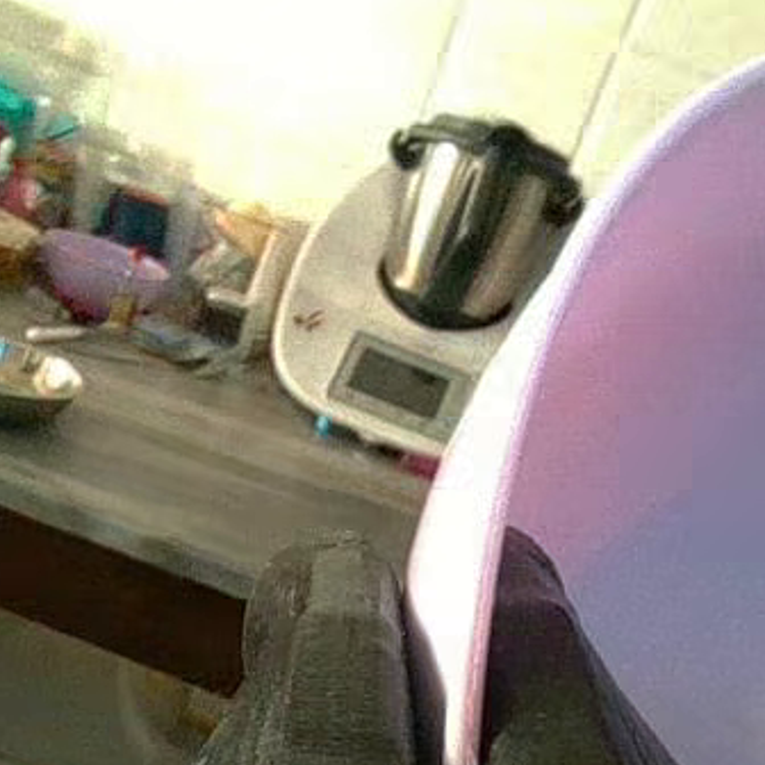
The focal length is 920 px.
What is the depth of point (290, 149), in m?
1.116
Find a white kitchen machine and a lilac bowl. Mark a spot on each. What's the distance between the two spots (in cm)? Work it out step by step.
White kitchen machine: pixel (410, 281), depth ≈ 91.3 cm
Lilac bowl: pixel (87, 269), depth ≈ 96.0 cm
Difference across the image ≈ 33.5 cm
Depth difference = 96.0 - 91.3 = 4.7 cm
Distance = √(difference across the image² + depth difference²) = √(33.5² + 4.7²) = 33.8 cm
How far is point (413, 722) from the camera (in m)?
0.067
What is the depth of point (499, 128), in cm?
84.9
